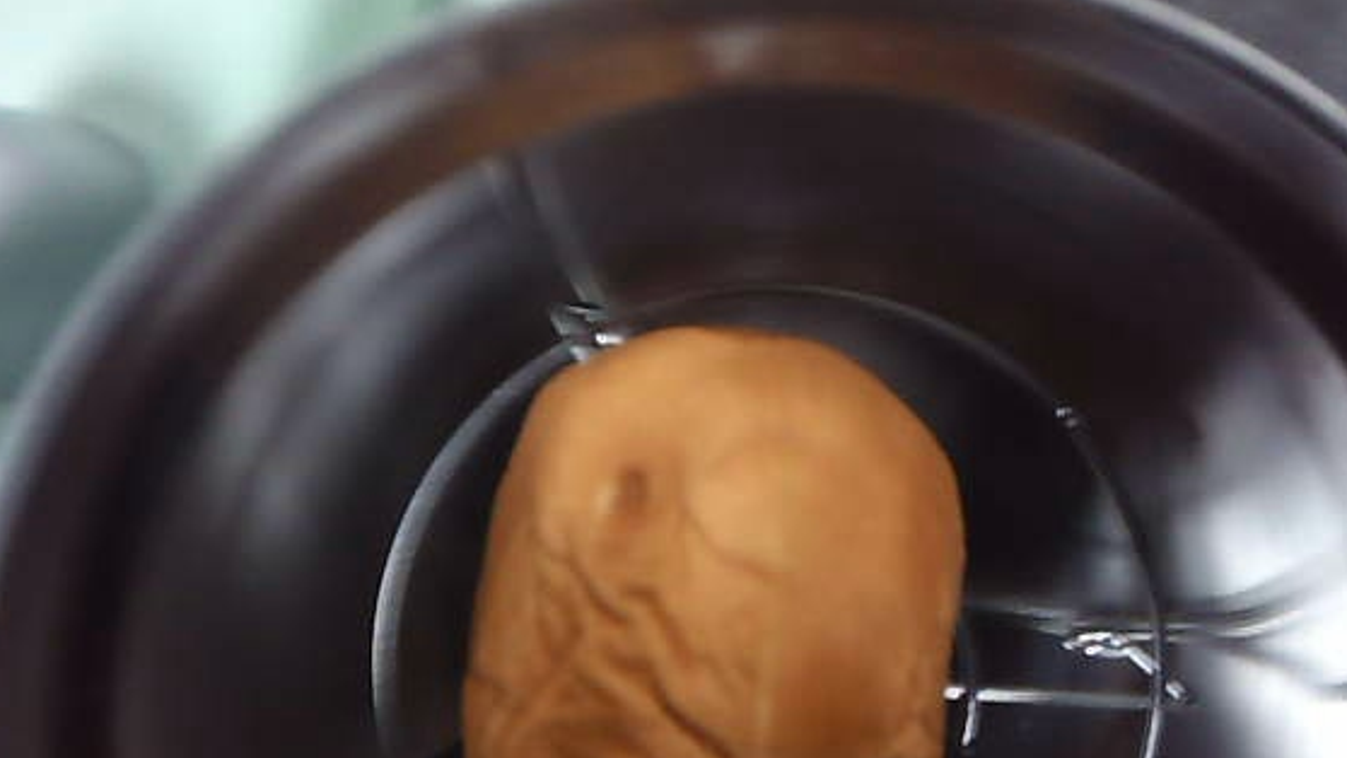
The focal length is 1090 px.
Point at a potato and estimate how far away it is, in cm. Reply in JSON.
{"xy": [722, 585], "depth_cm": 9.0}
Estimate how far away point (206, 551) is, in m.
0.147
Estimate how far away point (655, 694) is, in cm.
8.9
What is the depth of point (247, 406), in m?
0.148
